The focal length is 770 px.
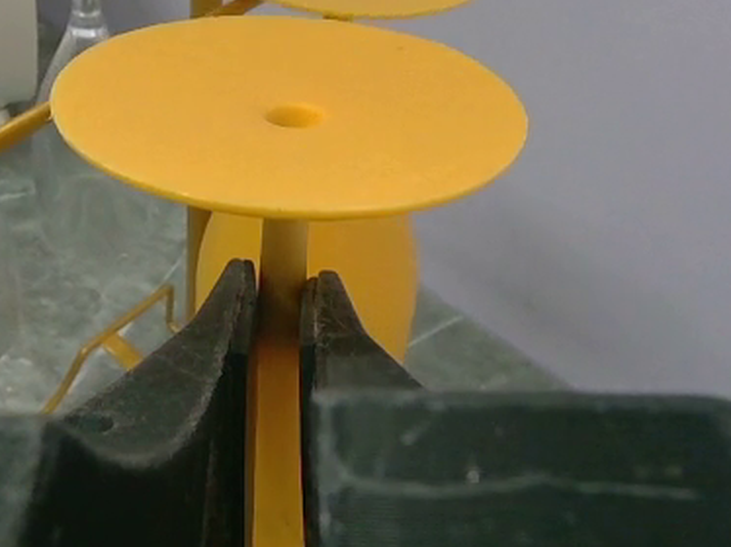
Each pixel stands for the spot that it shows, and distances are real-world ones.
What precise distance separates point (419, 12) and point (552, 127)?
285 millimetres

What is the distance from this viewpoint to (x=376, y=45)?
0.139m

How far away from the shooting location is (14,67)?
0.484 m

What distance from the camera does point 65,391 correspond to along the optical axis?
45.4 cm

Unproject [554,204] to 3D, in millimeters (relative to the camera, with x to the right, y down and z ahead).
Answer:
(114, -43, 471)

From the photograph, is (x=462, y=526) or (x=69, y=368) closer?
(x=462, y=526)

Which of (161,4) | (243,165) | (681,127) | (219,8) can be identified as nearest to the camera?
(243,165)

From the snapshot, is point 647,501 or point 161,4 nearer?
point 647,501

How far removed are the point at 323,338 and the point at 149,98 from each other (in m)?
0.047

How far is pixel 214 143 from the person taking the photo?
108mm

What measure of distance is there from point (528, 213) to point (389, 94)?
0.374 m

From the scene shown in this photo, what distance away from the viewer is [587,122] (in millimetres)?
423

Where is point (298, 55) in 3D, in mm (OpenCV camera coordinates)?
(-12, -39, 134)

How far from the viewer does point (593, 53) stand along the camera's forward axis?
39.6cm

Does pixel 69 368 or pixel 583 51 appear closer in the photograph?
pixel 583 51

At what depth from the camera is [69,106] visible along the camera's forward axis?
0.358ft

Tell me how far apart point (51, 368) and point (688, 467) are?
48.3cm

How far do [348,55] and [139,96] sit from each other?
0.040 m

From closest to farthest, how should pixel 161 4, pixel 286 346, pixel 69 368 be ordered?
pixel 286 346 → pixel 69 368 → pixel 161 4

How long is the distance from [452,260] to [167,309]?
199mm

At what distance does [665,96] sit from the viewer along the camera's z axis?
1.273 ft

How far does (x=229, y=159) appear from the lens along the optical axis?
0.105 metres

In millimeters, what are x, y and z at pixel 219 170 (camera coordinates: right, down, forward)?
(-20, -14, 103)
